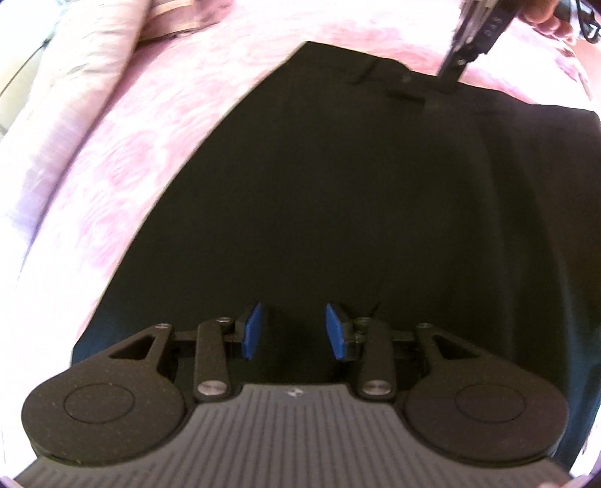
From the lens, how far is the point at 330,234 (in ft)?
0.595

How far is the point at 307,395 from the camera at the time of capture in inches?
2.33

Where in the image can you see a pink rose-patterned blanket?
[124,158]

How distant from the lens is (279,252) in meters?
0.184

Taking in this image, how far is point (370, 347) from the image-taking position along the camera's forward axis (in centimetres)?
8.4

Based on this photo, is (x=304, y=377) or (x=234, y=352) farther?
(x=304, y=377)

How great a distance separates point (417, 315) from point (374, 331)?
0.074 metres

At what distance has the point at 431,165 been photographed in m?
0.185

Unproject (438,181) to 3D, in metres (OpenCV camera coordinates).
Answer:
(0.101, -0.047, 0.180)

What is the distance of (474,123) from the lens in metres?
0.191

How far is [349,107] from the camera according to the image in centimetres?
21.9

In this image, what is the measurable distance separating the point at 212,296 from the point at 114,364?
12.8 cm

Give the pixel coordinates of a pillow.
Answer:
(169, 22)

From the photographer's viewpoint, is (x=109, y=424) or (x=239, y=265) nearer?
(x=109, y=424)

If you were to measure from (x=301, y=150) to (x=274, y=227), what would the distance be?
0.225ft

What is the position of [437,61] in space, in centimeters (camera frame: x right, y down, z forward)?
(15.9, -21.2, 23.8)

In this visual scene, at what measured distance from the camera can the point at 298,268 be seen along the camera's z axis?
0.177 meters

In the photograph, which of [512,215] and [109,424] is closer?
[109,424]
